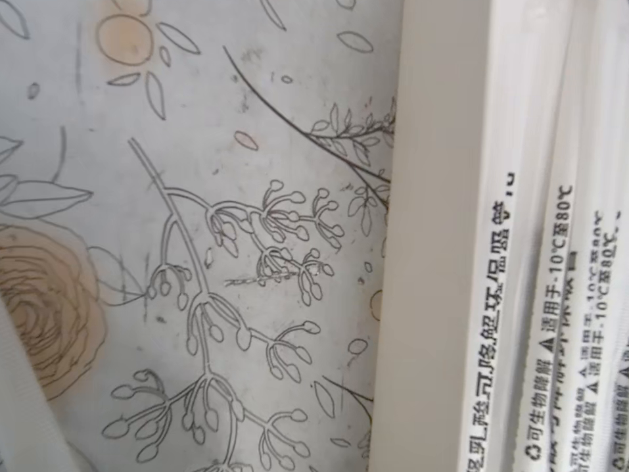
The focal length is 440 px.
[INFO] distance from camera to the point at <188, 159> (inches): 4.3
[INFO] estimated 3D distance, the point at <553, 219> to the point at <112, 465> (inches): 5.5
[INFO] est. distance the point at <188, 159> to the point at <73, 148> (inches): 1.0
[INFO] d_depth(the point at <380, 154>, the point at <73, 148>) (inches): 1.5
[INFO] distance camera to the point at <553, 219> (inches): 5.8
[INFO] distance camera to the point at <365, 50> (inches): 5.3
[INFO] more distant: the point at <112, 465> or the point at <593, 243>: point at <593, 243>
